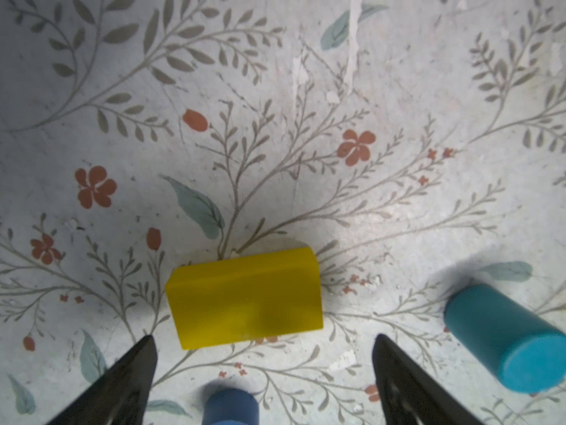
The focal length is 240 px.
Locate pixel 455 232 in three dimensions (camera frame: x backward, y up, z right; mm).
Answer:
(-113, -8, 76)

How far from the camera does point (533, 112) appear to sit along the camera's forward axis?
10.1 centimetres

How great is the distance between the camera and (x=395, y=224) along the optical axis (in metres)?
0.108

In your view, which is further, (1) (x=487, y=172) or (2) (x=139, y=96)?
(1) (x=487, y=172)

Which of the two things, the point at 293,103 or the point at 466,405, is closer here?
the point at 293,103

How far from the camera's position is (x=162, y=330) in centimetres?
11.1

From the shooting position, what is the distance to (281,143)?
94mm

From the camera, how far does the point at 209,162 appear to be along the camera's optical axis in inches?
3.64

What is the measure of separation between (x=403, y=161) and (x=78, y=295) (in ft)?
0.499

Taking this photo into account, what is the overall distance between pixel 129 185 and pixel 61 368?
9.9 cm

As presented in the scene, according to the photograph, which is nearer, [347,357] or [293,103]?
[293,103]

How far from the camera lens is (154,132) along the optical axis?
0.087 m

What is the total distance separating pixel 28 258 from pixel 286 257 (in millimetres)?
111

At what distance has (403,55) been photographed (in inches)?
3.55

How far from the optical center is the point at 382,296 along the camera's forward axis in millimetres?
118

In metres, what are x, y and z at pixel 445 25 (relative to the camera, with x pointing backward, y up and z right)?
(-0.089, 0.061, 0.057)

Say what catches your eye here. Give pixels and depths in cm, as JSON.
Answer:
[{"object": "yellow block", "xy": [243, 298], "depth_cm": 9.4}, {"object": "table", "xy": [402, 202], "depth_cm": 10.6}]

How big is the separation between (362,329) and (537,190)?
0.309 feet
